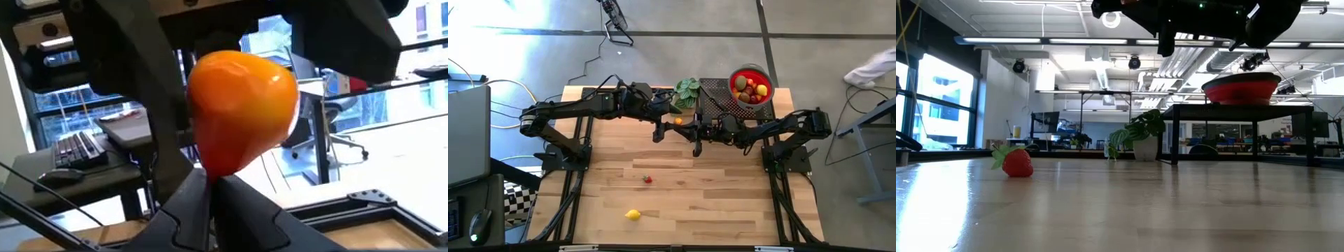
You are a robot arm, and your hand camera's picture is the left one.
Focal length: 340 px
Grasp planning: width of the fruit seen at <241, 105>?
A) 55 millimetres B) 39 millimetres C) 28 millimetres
C) 28 millimetres
